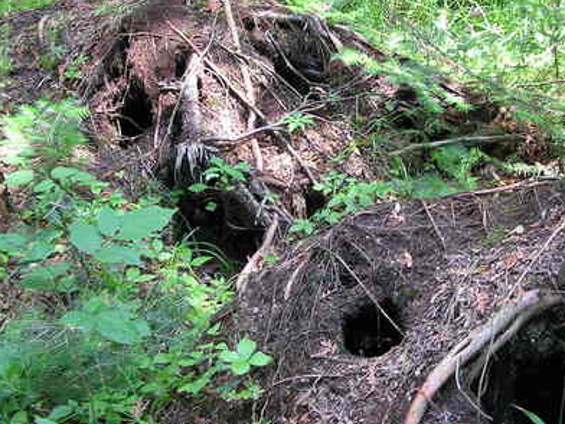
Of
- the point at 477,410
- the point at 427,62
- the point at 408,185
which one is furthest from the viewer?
the point at 427,62

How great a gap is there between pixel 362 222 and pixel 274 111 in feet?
5.89

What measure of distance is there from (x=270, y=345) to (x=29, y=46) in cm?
344

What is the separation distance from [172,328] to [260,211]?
101 cm

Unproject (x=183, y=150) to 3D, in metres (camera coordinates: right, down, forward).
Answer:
(-0.58, -0.36, 4.20)

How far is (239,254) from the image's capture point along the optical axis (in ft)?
13.7

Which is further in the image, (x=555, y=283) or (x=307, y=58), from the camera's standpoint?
(x=307, y=58)

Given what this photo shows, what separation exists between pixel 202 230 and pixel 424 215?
1.62 metres

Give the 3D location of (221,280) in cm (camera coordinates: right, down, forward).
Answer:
(-32, 36, 366)

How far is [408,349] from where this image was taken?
2541 millimetres

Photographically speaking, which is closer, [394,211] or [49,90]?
[394,211]

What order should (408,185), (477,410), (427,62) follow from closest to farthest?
(477,410), (408,185), (427,62)

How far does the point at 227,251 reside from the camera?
13.7 feet

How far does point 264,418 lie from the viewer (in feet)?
8.84

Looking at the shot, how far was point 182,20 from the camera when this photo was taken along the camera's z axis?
4.97 m

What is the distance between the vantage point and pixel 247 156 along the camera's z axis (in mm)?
4289

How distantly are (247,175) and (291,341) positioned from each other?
1483mm

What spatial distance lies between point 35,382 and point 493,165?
285 cm

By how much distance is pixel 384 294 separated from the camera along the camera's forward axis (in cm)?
288

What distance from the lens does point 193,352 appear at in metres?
2.99

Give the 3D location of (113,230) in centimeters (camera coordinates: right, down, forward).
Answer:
(-56, 6, 236)

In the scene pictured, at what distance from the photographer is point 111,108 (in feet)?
15.6

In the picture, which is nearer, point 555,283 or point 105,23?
point 555,283
